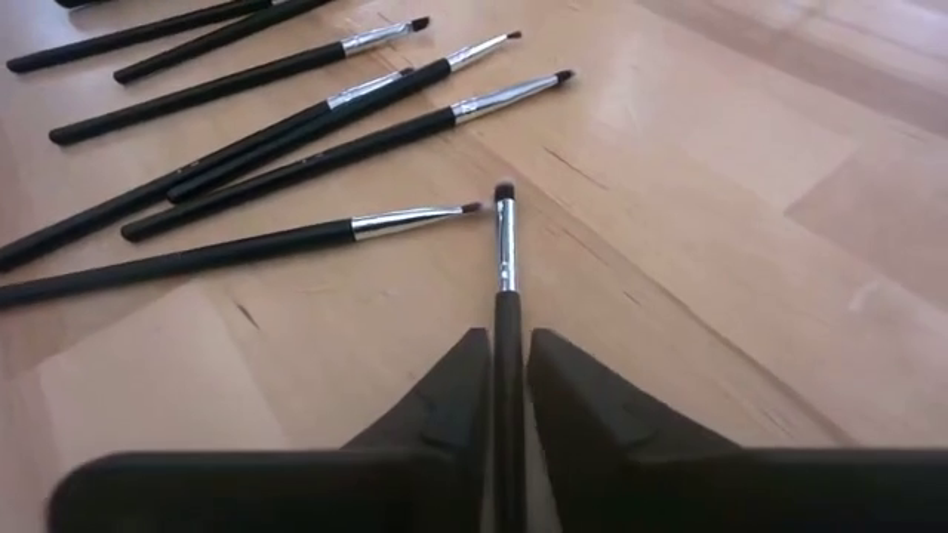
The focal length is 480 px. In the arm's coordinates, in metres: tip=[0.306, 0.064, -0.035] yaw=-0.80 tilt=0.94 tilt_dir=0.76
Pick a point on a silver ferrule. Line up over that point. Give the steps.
Silver ferrule: at (476, 105)
Spot straight below the gripper: (516, 351)
Offset right in the picture ≈ -0.009 m
Offset up in the picture ≈ 0.061 m
Picture right, in the arm's axes = (cos(yaw), sin(yaw)) = (cos(-0.80), sin(-0.80)) = (0.697, -0.717)
Picture up, in the arm's axes = (-sin(yaw), cos(yaw)) = (0.717, 0.697)
Move = offset right × picture right + offset up × picture up = -0.009 × (0.697, -0.717) + 0.061 × (0.717, 0.697) = (0.037, 0.049) m
Goal = tip + move = (0.306, 0.064) + (0.037, 0.049) = (0.343, 0.113) m
Length of the move = √(0.037² + 0.049²) = 0.061 m
Lined up already (within 0.02 m)? 0.061 ≥ 0.02, so no
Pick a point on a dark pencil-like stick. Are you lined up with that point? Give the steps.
Dark pencil-like stick: at (357, 43)
Spot straight below the gripper: (516, 351)
Offset right in the picture ≈ -0.044 m
Offset up in the picture ≈ 0.087 m
Picture right, in the arm's axes = (cos(yaw), sin(yaw)) = (cos(-0.80), sin(-0.80)) = (0.697, -0.717)
Picture up, in the arm's axes = (-sin(yaw), cos(yaw)) = (0.717, 0.697)
Move = offset right × picture right + offset up × picture up = -0.044 × (0.697, -0.717) + 0.087 × (0.717, 0.697) = (0.032, 0.092) m
Goal = tip + move = (0.306, 0.064) + (0.032, 0.092) = (0.338, 0.156) m
Length of the move = √(0.032² + 0.092²) = 0.097 m
Lined up (within 0.02 m)? 0.097 ≥ 0.02, so no
